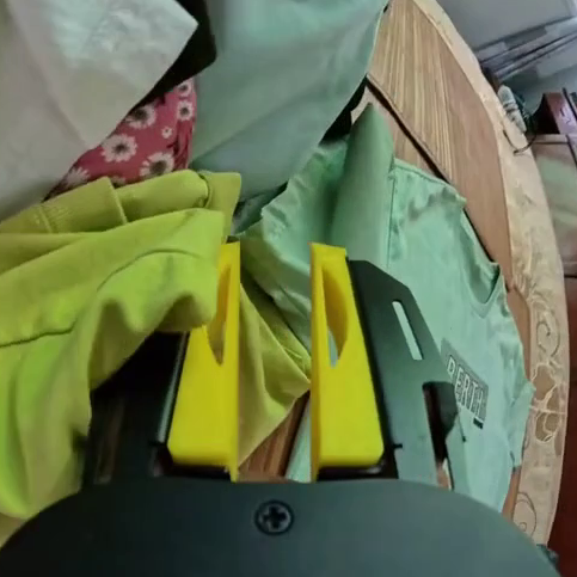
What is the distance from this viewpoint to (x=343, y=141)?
350 mm

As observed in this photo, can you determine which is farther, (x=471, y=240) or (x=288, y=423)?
(x=471, y=240)

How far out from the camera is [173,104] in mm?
137

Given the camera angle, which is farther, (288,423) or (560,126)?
(560,126)

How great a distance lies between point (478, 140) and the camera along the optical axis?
2.658ft

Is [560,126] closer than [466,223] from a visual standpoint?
No

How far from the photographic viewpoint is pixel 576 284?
3.555 ft

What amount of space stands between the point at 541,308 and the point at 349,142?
1.005 meters

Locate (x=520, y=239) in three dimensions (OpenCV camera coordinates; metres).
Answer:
(0.758, -0.143, 0.938)

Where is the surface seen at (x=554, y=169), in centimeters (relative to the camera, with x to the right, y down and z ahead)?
(138.8, -57.6, 134.3)

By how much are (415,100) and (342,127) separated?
30.4 centimetres

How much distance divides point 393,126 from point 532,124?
6.556 ft

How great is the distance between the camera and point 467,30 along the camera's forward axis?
1.831 m

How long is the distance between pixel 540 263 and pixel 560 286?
0.541ft

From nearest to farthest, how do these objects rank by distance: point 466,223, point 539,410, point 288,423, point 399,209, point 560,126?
point 288,423 < point 399,209 < point 466,223 < point 539,410 < point 560,126

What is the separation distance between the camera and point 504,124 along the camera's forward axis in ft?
4.189

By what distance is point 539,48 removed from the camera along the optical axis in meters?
1.642

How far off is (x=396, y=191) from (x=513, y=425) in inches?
25.25

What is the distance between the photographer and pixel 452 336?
1.496 ft

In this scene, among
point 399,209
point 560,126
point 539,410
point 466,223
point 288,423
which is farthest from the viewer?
point 560,126

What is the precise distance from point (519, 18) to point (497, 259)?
2.376m

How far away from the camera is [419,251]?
413mm

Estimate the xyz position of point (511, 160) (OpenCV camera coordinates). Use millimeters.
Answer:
(955, -516, 1173)
